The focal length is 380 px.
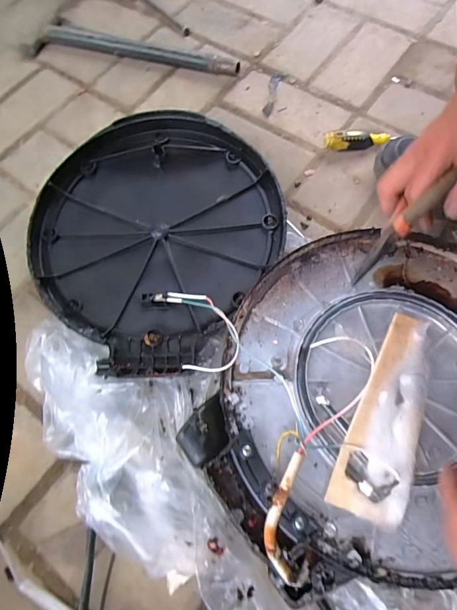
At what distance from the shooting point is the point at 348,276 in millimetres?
401

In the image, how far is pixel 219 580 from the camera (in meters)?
0.304

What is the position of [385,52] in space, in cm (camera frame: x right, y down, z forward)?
(25.9, -41.6, 62.0)

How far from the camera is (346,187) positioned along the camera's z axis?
1.701ft

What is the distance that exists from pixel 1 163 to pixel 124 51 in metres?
0.276

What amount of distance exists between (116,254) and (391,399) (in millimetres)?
355

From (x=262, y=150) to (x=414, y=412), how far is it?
40.0 centimetres

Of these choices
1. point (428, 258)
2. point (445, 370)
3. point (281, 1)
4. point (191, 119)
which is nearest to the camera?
point (445, 370)

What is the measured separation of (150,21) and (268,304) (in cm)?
59.1

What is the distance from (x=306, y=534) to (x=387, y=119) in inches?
21.96

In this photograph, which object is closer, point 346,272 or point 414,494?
point 414,494

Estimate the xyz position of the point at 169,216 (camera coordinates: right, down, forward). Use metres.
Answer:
(-0.077, -0.115, 0.492)

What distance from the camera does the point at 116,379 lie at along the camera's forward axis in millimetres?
400

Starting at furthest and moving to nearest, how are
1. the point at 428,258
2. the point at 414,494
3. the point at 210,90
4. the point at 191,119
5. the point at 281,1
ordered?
the point at 281,1 → the point at 210,90 → the point at 191,119 → the point at 428,258 → the point at 414,494

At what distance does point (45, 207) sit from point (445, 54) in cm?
66.1

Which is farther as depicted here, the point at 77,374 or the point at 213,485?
the point at 77,374

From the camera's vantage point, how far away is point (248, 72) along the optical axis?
605mm

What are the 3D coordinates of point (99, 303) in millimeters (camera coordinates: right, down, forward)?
(-156, -2, 454)

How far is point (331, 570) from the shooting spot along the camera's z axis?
1.028ft

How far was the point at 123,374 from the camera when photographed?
1.350ft

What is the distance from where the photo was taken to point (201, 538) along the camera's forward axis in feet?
1.064

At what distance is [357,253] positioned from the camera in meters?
0.411
